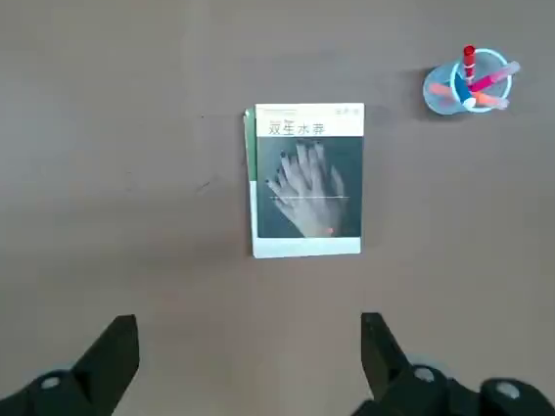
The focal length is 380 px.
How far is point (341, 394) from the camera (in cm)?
68.9
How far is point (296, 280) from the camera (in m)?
0.666
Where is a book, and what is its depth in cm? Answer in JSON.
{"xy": [310, 186], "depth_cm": 59.9}
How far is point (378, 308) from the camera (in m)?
0.675
